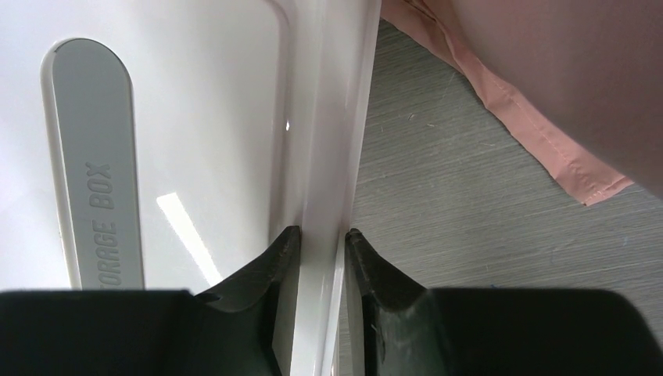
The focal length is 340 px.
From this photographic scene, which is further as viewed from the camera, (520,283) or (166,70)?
(520,283)

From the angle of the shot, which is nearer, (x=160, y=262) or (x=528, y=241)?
(x=160, y=262)

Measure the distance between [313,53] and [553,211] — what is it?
26.1 centimetres

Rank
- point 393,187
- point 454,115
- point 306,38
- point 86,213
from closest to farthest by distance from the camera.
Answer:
1. point 306,38
2. point 86,213
3. point 454,115
4. point 393,187

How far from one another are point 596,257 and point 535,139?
0.129 m

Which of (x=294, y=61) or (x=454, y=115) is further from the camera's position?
(x=454, y=115)

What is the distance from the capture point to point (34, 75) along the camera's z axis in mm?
135

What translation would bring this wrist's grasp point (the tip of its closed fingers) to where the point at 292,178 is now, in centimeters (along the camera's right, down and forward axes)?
(-1.3, -2.4, 0.5)

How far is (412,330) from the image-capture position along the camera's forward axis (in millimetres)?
43

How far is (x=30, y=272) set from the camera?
168 mm

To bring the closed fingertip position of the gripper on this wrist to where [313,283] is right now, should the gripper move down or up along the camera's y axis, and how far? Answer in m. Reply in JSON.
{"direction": "down", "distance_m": 0.022}

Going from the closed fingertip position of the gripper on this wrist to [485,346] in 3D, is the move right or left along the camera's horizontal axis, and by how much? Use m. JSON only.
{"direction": "right", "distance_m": 0.017}

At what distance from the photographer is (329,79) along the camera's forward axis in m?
0.127

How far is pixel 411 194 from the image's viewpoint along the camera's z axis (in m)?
0.295

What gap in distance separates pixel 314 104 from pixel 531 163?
22.5 centimetres

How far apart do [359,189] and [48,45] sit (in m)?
0.224

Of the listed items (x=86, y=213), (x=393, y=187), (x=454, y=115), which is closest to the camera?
(x=86, y=213)

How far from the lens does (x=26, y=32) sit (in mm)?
132

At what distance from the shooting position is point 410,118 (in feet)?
0.900

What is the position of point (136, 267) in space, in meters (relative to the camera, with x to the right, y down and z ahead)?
(-0.095, 0.038, 0.168)

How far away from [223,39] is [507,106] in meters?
0.216

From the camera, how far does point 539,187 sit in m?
0.282

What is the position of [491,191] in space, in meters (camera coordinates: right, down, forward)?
(0.140, -0.001, 0.287)

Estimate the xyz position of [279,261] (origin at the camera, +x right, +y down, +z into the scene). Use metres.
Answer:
(-0.014, 0.020, 0.100)

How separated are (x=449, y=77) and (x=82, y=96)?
9.31 inches

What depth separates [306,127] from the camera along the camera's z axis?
0.140 meters

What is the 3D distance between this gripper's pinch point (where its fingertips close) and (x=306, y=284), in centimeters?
2.3
